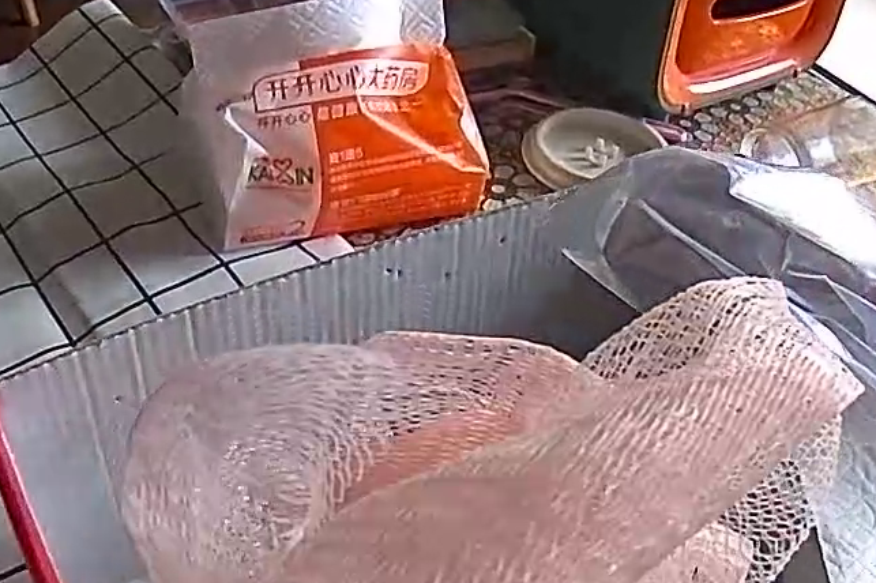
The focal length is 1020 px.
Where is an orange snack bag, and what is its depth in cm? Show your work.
Location: (329, 113)
Opposite edges: (197, 148), (462, 89)
Span in pixels = √((462 - 197)² + (148 - 89)²) = 271 px
True span ≈ 11.9 cm
Depth = focal length · true span / span in pixels = 1020 · 11.9 / 271 = 44.8 cm
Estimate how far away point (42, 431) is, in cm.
25.8
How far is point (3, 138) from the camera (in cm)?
48.6
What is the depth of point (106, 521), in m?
0.294
